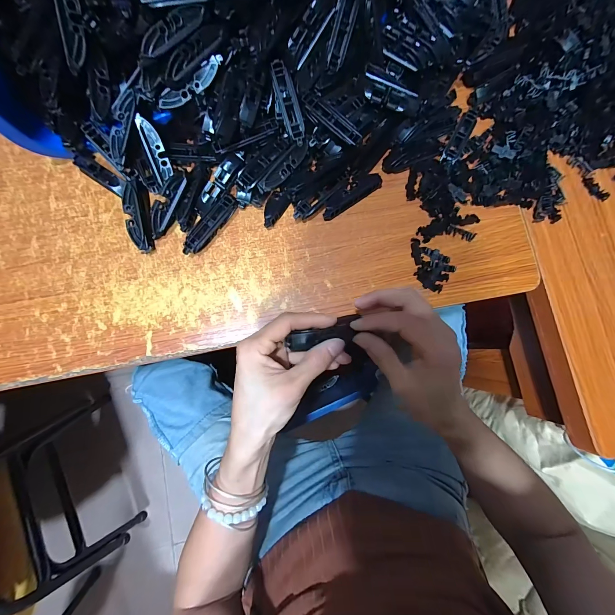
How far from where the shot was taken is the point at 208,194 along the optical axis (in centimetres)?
31.3

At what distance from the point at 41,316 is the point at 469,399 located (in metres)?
0.778

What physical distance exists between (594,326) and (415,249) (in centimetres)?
23.1

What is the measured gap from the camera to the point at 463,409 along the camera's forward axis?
24.5 centimetres

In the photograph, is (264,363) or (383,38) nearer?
(264,363)

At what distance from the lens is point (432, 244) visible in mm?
341

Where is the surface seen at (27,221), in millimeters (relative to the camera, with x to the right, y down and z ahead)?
(-314, -96, 323)

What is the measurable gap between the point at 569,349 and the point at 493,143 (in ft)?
0.846

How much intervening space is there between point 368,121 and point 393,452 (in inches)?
16.96

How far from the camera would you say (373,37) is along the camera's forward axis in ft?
1.006

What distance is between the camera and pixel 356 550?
0.282 meters

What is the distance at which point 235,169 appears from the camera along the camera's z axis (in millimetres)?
313

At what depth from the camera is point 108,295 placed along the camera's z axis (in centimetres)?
31.4

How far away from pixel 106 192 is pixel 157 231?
88 millimetres

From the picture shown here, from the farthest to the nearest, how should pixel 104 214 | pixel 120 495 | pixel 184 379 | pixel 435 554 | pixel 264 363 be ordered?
pixel 120 495 → pixel 184 379 → pixel 104 214 → pixel 435 554 → pixel 264 363

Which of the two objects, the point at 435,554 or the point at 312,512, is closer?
the point at 435,554

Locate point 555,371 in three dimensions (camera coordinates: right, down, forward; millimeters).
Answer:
(302, 78, 351)

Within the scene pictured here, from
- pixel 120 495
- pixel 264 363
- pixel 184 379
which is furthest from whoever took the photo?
pixel 120 495

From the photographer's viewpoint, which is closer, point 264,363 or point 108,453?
point 264,363

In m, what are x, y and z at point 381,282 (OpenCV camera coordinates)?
(0.085, -0.029, 0.333)

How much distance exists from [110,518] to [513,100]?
4.017 feet

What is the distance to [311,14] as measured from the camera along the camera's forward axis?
0.285 metres

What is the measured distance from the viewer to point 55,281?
0.315 metres
